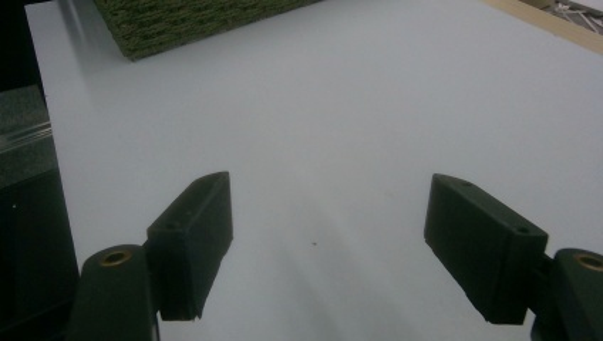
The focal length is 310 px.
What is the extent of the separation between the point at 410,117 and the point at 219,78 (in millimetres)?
181

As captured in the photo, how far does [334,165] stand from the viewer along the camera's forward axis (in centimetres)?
23.3

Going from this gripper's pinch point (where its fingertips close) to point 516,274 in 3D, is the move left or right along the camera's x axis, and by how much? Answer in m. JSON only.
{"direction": "right", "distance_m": 0.040}

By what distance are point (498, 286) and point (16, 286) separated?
0.263 metres

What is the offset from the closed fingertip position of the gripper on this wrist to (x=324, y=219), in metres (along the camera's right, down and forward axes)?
(0.007, 0.026, 0.093)

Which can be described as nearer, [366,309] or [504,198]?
[366,309]

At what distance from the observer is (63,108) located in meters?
0.274

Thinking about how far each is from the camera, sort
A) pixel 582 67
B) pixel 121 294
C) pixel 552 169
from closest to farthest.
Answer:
pixel 121 294 → pixel 552 169 → pixel 582 67

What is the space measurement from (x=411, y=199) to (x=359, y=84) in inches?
5.14

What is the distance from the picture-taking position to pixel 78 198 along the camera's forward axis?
21.7cm

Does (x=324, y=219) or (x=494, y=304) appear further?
(x=324, y=219)

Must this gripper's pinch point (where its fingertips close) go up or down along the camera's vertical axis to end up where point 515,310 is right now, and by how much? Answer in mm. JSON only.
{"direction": "down", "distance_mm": 27}

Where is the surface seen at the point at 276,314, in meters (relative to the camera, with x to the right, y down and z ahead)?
(-0.013, 0.080, 0.170)

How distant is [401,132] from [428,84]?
7.5 cm

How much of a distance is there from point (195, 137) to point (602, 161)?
1.032 feet

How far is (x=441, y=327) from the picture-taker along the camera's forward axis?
0.164 metres

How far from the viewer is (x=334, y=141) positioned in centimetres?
24.8

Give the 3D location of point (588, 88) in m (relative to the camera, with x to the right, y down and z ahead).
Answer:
(0.267, -0.076, 0.286)

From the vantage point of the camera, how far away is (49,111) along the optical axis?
27.3cm

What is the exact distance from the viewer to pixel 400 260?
187 mm

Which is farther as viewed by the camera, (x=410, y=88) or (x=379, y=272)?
(x=410, y=88)

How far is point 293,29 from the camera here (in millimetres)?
356

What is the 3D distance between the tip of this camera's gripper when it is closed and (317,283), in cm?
9.0

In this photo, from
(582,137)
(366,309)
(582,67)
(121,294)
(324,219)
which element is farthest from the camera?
(582,67)

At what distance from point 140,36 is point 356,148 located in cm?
24.1

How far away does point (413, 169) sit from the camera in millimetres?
229

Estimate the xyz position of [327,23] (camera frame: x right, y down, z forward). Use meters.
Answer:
(0.032, -0.173, 0.363)
